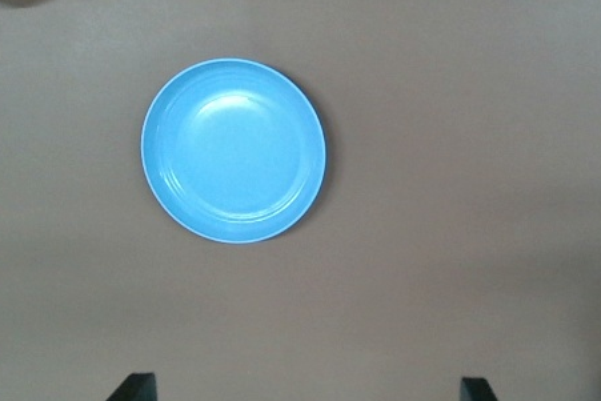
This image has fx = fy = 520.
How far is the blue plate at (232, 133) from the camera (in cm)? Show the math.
Real size ≈ 19.8 cm
Opposite edges: (141, 151), (324, 151)
Size in pixels = 324 − 141 = 183 px
Depth = focal length × real size ÷ size in pixels = 520 × 19.8 ÷ 183 = 56.3 cm
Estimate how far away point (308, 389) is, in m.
0.64
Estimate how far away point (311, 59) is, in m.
0.55
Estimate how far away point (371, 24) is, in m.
0.54
